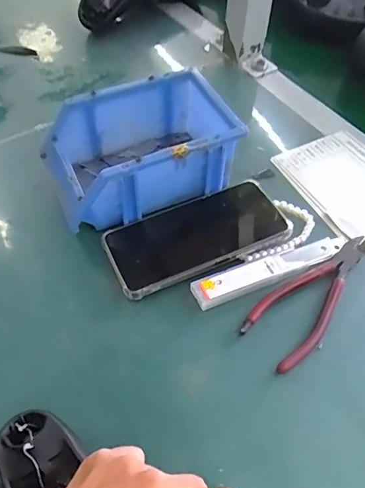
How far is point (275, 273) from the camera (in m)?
0.386
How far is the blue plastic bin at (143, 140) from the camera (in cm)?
43.7
